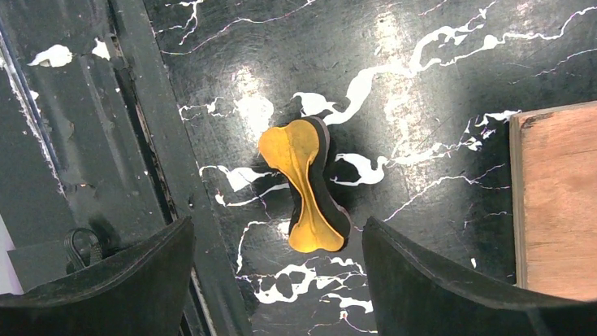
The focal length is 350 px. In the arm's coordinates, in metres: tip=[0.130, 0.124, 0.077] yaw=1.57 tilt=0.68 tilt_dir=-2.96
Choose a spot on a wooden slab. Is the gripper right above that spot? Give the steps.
Wooden slab: pixel (568, 139)
Spot straight below the gripper: (284, 183)
Gap right in the image: about 0.147 m
Gap up in the image: about 0.030 m
Image right, in the arm's axes = (cos(yaw), sin(yaw)) = (cos(1.57), sin(1.57)) = (0.001, 1.000)
Image up, in the arm's axes = (-sin(yaw), cos(yaw)) = (-1.000, 0.001)
Move = gap right * image right + gap up * image up = 0.147 * (0.001, 1.000) + 0.030 * (-1.000, 0.001) = (-0.030, 0.147) m
Target = tip + move = (0.130, 0.124) + (-0.030, 0.147) = (0.100, 0.271) m
Distance to move = sqrt((-0.030)^2 + 0.147^2) = 0.150 m
Lined up (within 0.02 m)? 0.150 >= 0.02, so no
